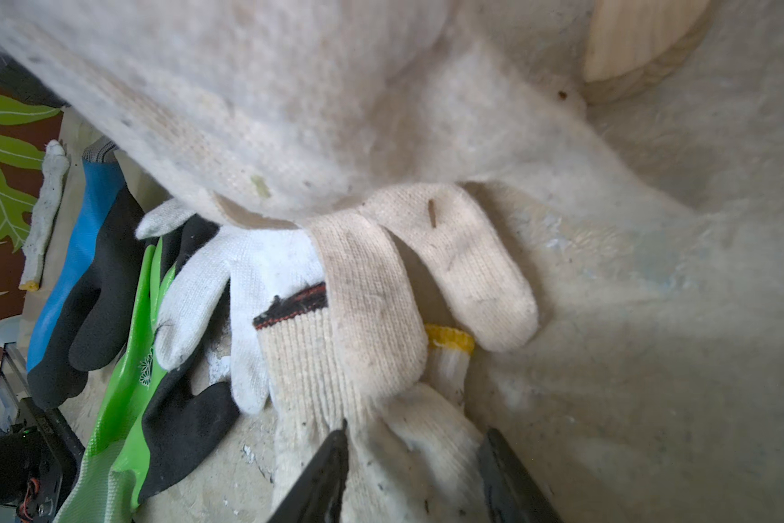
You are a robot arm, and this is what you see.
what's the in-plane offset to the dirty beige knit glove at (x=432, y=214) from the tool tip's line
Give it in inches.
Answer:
The move is 0.3 inches right and 2.2 inches up.
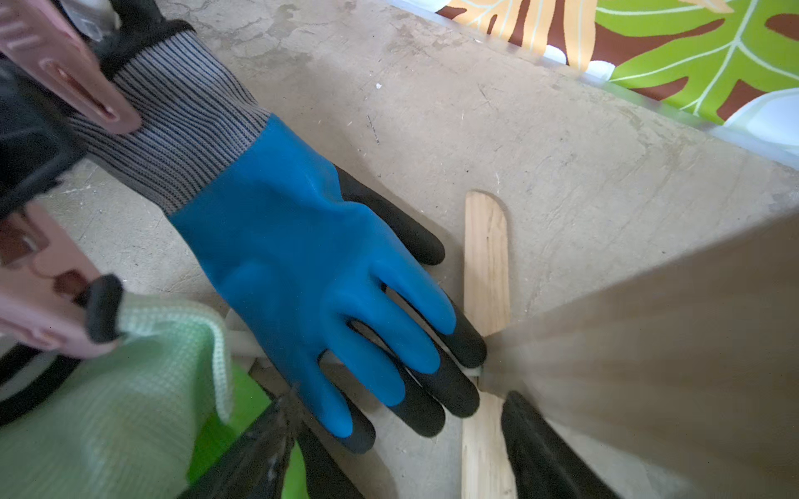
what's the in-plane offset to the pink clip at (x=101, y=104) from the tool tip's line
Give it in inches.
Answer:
The move is 4.9 inches left and 3.4 inches up.
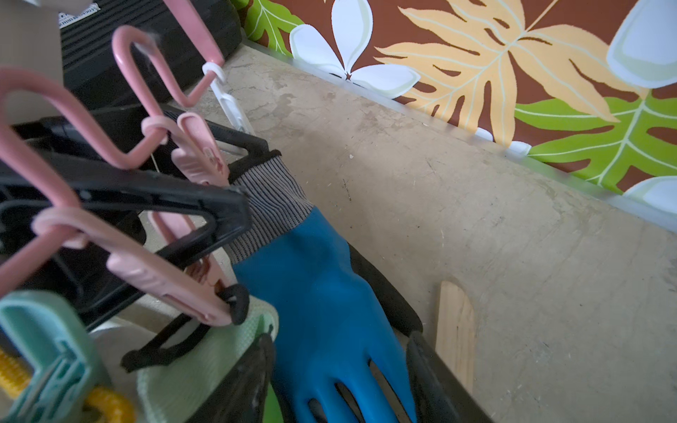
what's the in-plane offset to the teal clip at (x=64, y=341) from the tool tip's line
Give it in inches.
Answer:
The move is 3.5 inches left and 0.7 inches up.
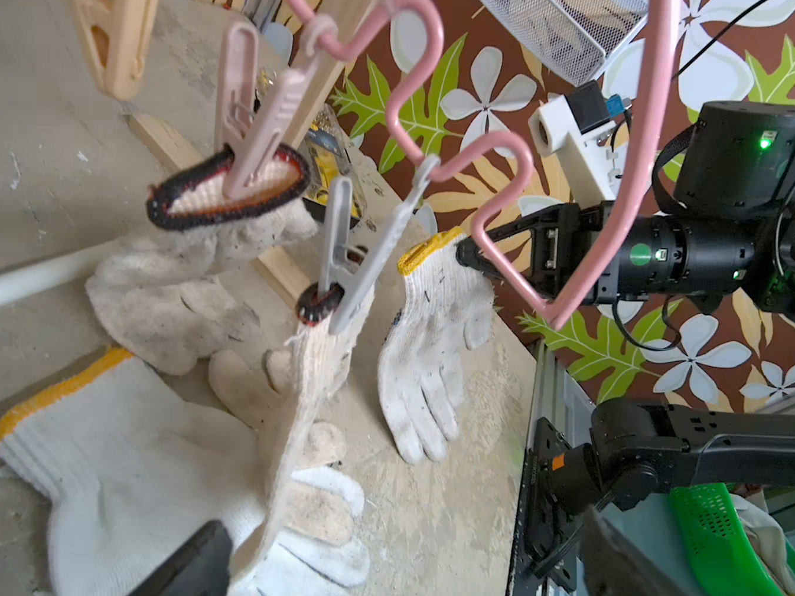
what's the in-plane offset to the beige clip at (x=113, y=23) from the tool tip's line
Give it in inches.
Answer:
The move is 3.8 inches left and 4.3 inches up.
